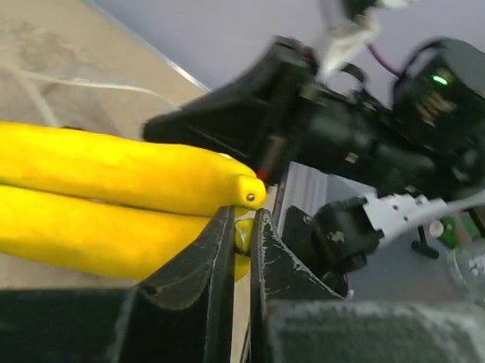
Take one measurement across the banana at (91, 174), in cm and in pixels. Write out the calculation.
Real size ≈ 3.2 cm
Opposite edges: (88, 198), (98, 133)
Apparent size = √((98 − 88)² + (198 − 133)²) = 66 px
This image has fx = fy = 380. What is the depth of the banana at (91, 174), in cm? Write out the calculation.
Depth = focal length × real size / apparent size = 380 × 3.2 / 66 = 18.4 cm
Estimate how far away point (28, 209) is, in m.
0.17
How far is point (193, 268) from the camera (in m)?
0.09
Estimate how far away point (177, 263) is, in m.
0.09
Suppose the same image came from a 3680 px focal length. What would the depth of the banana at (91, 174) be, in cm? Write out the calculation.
Depth = focal length × real size / apparent size = 3680 × 3.2 / 66 = 178.4 cm
